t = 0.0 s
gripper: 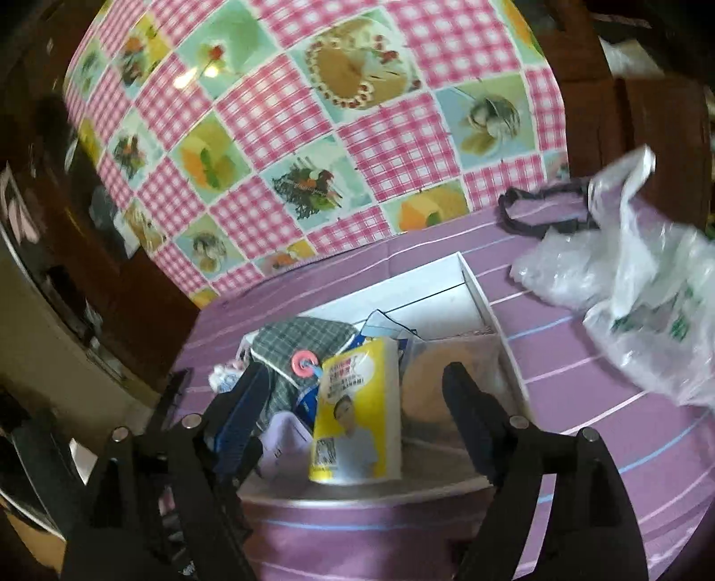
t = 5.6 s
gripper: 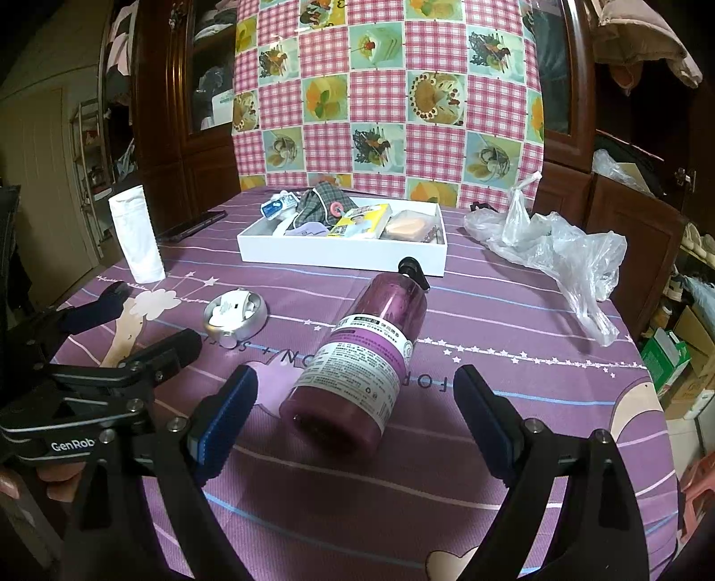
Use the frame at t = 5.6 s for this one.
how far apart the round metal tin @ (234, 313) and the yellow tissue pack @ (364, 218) Straight line: 8.0 inches.
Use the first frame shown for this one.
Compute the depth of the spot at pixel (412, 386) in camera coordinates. Estimated at 6.7 inches.
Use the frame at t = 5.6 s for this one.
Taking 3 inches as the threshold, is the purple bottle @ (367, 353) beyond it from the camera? Yep.
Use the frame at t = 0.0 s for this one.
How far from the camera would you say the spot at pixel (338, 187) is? I'd say 13.9 inches.
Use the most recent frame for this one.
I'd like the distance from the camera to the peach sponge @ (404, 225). Maybe 13.5 inches.
